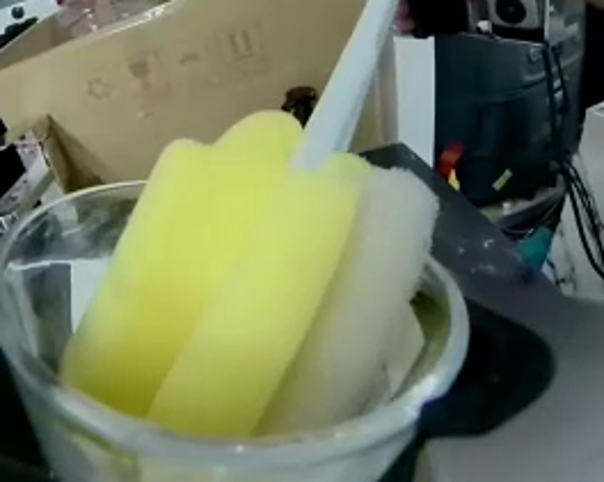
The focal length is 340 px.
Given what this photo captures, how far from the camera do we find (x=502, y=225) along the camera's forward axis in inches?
38.91

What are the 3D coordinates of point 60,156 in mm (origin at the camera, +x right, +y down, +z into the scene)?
(-310, -90, 371)

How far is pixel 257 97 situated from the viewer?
0.382 m

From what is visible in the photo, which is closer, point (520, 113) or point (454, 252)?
point (454, 252)

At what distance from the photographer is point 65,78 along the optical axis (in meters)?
0.304

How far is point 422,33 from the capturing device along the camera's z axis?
16.6 cm

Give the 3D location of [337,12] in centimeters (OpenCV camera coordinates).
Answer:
(5.1, -24.1, 32.6)

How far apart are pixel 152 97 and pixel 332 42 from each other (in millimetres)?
224

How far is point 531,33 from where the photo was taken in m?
0.157

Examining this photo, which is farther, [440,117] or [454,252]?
[440,117]

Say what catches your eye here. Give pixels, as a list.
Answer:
- brush (255,268)
- clear glass cup (216,478)

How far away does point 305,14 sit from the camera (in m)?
0.317

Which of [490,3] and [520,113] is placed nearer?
[490,3]

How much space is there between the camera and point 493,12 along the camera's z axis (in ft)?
0.520

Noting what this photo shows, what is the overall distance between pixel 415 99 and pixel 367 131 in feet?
1.003

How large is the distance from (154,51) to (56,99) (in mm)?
146

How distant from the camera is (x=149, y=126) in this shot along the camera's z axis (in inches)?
14.94

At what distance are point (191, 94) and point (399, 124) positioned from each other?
516 millimetres
